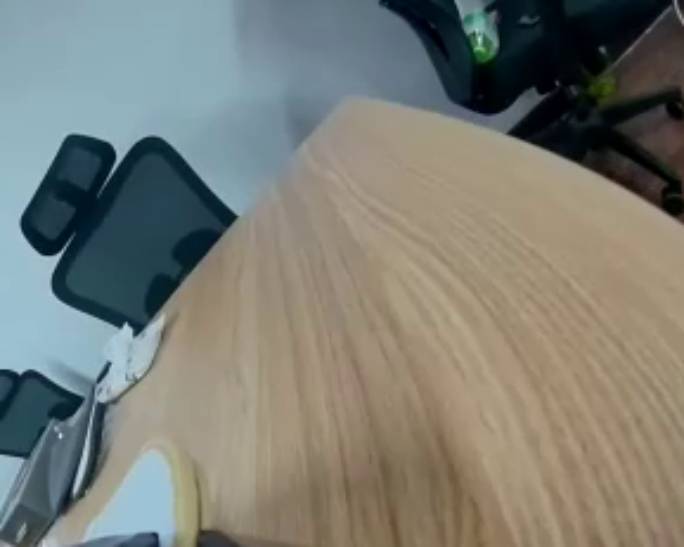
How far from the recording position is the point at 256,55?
1.15 m

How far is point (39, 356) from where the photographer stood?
1.42 m

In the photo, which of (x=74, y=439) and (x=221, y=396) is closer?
(x=221, y=396)

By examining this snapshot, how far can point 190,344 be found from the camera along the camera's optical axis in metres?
0.38

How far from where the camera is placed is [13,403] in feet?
3.67

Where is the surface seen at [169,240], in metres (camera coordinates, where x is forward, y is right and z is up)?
(0.900, -0.447, 0.106)

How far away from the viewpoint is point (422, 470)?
13.1 centimetres

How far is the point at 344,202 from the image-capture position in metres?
0.32

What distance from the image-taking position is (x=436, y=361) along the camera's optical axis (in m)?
0.16

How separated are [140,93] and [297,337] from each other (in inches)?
49.01

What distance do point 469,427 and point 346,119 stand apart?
0.40 meters

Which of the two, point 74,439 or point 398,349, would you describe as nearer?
point 398,349

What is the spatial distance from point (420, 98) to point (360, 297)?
1305 millimetres

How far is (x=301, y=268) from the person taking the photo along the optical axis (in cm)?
30.5

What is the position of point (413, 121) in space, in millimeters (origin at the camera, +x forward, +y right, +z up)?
(320, 63, 125)

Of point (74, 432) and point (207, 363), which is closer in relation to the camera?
point (207, 363)

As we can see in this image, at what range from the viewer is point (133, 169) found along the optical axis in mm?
866

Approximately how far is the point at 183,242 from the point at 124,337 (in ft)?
1.59

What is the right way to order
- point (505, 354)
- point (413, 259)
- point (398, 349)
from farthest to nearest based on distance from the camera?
point (413, 259), point (398, 349), point (505, 354)

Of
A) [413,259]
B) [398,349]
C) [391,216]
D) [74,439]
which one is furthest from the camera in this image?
[74,439]

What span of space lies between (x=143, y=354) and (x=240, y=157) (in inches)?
39.34

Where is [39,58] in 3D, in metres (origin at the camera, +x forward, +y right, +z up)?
(0.903, -0.917, 0.839)

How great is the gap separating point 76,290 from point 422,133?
946 millimetres
